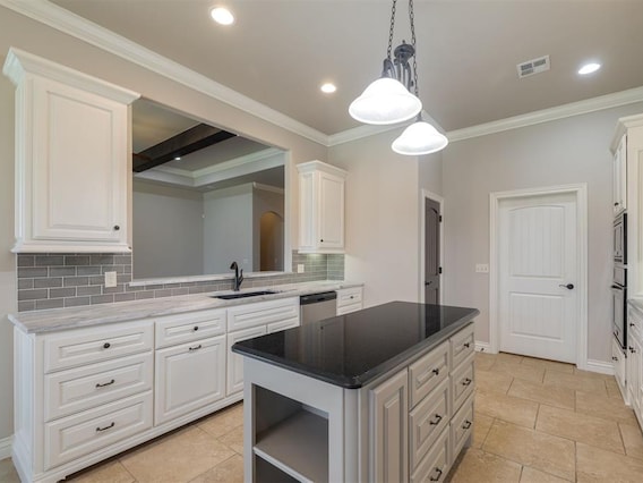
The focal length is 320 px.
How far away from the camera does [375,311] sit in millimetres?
2238

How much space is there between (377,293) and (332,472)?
125 inches

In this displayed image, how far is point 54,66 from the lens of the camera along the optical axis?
2057 mm

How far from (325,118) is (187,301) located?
8.93 ft

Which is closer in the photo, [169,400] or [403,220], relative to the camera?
[169,400]

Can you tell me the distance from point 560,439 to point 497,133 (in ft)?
11.3

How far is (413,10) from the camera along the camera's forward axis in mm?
2190

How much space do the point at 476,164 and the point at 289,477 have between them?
4.16 metres

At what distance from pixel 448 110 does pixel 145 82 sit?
3187mm

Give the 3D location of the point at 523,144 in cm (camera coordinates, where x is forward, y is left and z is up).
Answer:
(389, -255, 122)

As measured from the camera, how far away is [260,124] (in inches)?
149

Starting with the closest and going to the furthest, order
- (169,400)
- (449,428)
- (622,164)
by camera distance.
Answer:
(449,428), (169,400), (622,164)

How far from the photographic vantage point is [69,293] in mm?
2364

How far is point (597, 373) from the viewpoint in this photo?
3378mm

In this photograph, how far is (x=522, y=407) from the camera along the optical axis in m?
2.68

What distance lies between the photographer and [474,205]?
167 inches

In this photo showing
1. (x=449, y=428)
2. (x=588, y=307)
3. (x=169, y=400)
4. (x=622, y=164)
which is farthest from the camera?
(x=588, y=307)

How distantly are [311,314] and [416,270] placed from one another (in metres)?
1.40

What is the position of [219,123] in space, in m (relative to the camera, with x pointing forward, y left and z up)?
(3.35, 1.06, 1.23)

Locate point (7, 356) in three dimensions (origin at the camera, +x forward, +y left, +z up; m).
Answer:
(2.14, 2.03, -0.75)

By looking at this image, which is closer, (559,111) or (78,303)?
(78,303)

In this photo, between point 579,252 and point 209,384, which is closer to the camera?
point 209,384

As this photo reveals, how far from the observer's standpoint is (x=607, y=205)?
336cm
